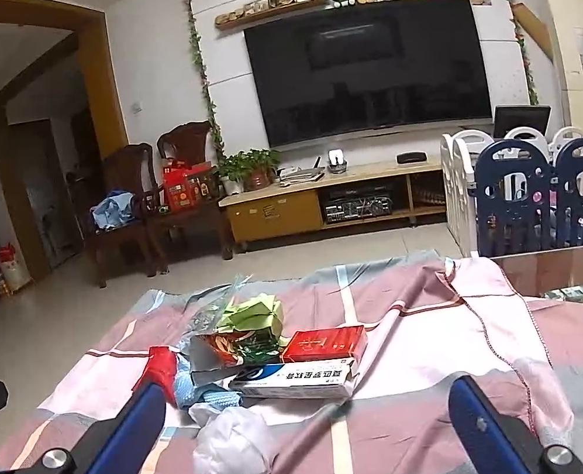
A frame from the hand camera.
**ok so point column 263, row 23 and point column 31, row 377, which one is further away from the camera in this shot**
point column 263, row 23

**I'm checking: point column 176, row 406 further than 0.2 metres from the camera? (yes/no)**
yes

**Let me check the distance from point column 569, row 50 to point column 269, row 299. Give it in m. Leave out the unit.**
2.69

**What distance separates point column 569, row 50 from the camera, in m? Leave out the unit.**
1.68

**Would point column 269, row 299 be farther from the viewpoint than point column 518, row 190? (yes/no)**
no

